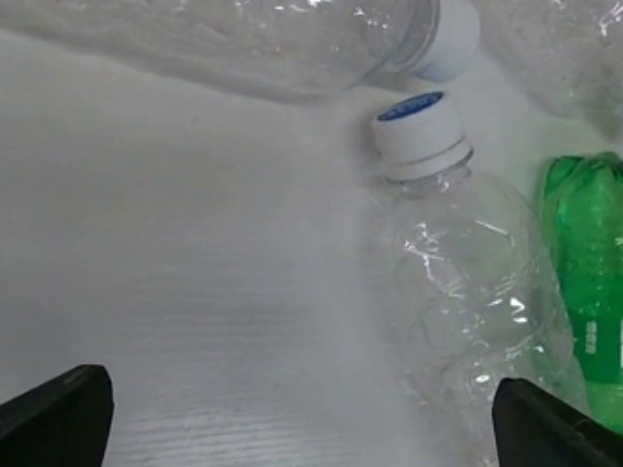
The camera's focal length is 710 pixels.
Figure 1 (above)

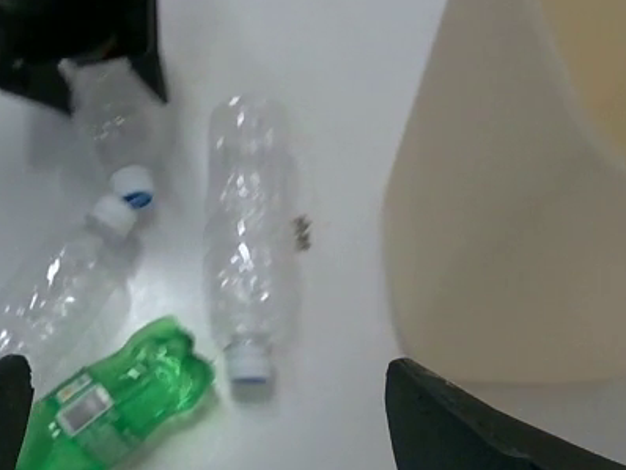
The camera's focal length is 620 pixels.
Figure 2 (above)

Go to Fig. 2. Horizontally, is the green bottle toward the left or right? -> left
